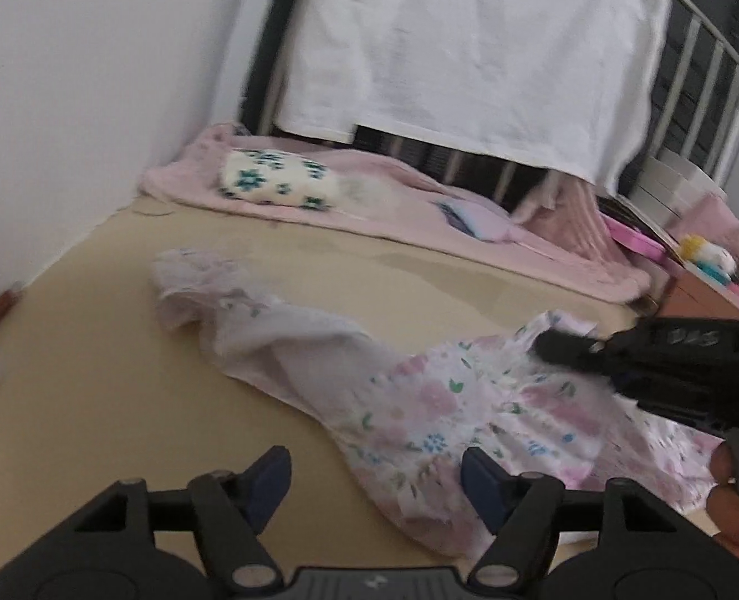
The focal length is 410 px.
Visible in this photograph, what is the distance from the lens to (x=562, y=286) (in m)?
0.62

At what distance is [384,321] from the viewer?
334mm

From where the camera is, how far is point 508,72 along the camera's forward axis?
2.291 feet

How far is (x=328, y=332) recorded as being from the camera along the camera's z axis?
20.7 cm

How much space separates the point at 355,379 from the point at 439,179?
0.75 m

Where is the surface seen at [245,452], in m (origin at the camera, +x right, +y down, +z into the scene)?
(-0.059, 0.070, 0.178)

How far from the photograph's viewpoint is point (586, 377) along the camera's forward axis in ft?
0.56

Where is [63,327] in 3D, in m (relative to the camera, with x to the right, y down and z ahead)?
(-0.196, 0.010, 0.211)

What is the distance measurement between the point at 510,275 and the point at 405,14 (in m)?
0.51

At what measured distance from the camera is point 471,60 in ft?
2.24

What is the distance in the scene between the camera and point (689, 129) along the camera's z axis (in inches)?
32.72

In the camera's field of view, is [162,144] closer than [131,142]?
No

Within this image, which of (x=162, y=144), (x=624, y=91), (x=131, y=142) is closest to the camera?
(x=131, y=142)

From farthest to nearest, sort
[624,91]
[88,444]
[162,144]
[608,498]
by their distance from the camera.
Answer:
[624,91] > [162,144] > [88,444] > [608,498]

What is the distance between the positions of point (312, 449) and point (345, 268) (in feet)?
0.79

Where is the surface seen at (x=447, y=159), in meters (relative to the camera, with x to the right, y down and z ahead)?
(0.164, -0.308, 0.846)

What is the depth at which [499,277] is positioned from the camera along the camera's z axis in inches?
21.57

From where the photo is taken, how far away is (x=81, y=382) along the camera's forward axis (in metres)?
0.18

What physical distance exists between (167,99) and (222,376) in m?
0.46

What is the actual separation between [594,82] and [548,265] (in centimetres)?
44.0

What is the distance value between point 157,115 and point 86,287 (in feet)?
1.04

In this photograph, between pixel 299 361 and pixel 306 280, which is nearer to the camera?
pixel 299 361

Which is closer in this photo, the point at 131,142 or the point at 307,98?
the point at 131,142
